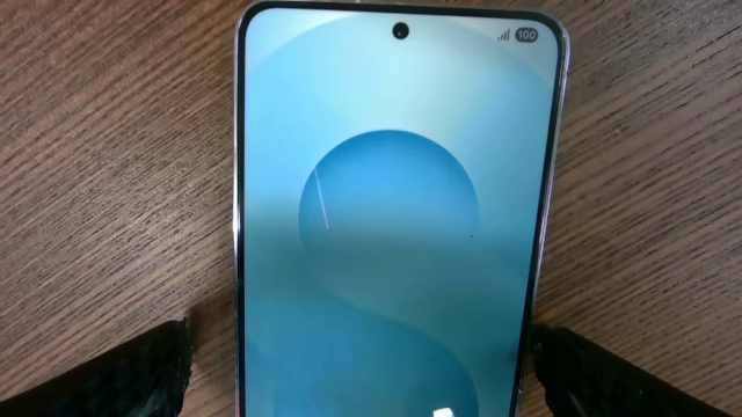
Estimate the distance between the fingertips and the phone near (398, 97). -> 2.4 inches
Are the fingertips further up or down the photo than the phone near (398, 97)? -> down
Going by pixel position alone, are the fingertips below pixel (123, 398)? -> no
